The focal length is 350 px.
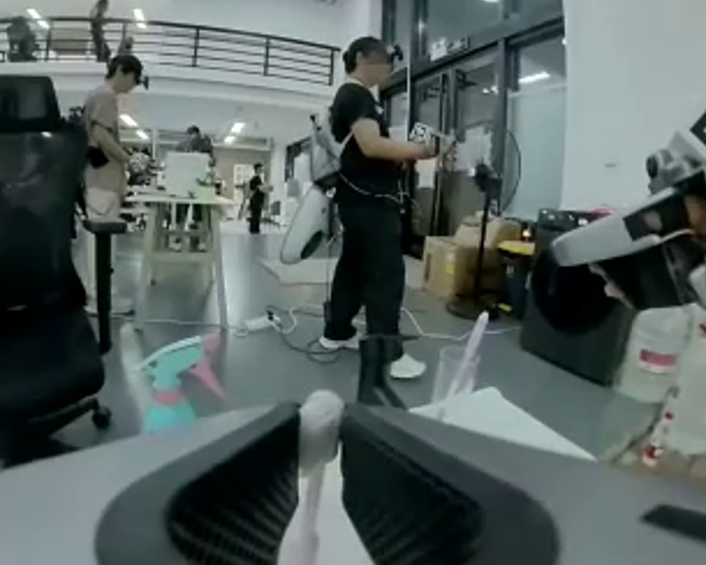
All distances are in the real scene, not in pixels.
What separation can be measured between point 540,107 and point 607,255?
11.412 feet

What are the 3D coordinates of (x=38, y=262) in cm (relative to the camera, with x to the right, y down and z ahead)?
(-86.0, -3.1, 74.1)

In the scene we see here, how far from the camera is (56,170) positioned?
0.763 m

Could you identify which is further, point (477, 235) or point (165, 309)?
point (477, 235)

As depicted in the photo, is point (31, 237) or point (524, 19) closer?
point (31, 237)

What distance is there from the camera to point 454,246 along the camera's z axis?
2967 millimetres

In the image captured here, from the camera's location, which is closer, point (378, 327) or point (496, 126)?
point (378, 327)

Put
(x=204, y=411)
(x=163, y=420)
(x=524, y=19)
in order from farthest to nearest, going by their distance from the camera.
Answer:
1. (x=524, y=19)
2. (x=204, y=411)
3. (x=163, y=420)

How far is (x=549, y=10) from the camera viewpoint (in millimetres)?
2408

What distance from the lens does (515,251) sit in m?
2.625

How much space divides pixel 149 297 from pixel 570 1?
3973 mm

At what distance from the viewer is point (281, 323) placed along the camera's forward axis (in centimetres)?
212.7

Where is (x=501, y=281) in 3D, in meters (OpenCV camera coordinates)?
(1.292, 0.006, 2.977)

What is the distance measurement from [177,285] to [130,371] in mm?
1391

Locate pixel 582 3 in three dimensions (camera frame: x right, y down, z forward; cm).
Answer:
(183.1, -205.0, 195.0)

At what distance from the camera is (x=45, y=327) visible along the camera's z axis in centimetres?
67.6

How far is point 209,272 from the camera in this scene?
10.354 ft

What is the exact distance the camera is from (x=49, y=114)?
28.53 inches

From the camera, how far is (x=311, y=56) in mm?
5525

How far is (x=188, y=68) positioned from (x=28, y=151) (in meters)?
5.203

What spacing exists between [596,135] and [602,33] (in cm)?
77.1

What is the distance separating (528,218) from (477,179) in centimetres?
101.3

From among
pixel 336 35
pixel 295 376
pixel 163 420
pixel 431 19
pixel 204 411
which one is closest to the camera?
pixel 163 420
